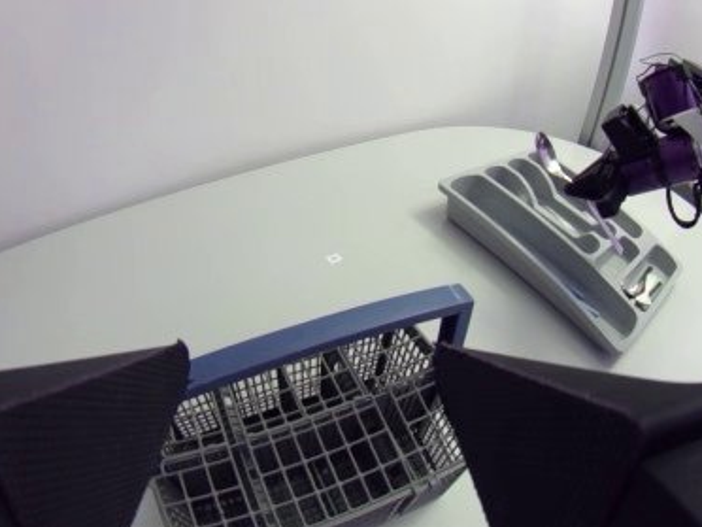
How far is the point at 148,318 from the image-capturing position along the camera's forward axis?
1.553 feet

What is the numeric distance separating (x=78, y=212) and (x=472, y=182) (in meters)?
0.644

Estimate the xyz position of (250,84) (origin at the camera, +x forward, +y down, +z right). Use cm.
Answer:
(63.8, -29.2, -16.1)

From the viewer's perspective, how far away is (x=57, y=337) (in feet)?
1.423

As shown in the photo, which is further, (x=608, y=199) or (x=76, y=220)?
(x=76, y=220)

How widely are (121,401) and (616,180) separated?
0.512 m

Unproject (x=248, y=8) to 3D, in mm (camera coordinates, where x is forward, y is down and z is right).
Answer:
(553, -387, -149)

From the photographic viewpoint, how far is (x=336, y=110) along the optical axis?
2.510ft

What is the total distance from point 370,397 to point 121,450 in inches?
9.05

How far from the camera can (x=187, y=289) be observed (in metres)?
0.512

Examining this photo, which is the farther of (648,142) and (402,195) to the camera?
(402,195)

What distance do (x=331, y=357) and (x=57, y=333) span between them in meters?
0.365

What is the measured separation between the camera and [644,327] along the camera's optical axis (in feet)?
1.655

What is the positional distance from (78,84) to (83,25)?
0.289 ft

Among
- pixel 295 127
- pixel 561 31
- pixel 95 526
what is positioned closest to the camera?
pixel 95 526

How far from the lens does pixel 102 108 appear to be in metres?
0.523

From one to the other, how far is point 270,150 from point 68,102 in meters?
0.365

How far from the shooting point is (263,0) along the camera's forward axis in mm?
557

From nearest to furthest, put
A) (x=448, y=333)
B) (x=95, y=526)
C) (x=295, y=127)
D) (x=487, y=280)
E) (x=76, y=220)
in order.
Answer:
(x=95, y=526) < (x=448, y=333) < (x=487, y=280) < (x=76, y=220) < (x=295, y=127)

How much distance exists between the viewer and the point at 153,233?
58.9 cm

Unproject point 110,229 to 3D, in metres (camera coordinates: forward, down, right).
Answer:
(0.587, -0.050, -0.372)

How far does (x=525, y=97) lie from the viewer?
1.049 m

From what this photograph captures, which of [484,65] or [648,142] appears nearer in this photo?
[648,142]
